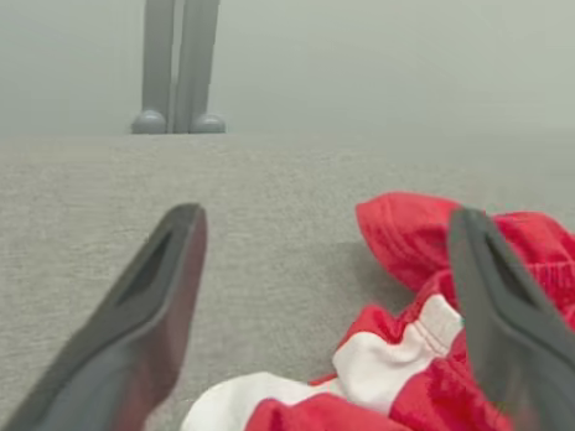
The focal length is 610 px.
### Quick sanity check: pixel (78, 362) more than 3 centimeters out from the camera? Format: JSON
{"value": true}

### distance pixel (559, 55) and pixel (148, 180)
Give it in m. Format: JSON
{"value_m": 0.758}

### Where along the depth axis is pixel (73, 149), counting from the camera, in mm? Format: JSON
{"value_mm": 381}

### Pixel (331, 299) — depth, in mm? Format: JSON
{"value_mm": 294}

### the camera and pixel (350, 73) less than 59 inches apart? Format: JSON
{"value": true}

